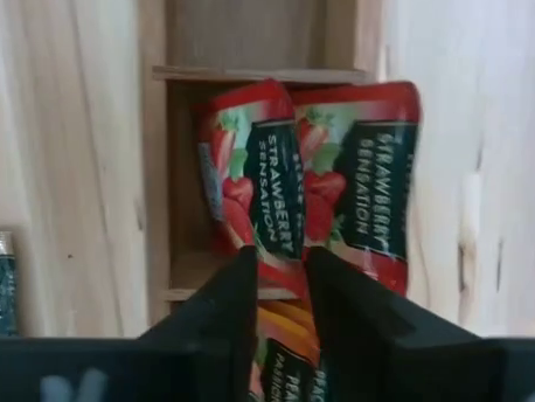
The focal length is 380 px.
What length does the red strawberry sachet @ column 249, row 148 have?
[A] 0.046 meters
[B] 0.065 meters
[B]
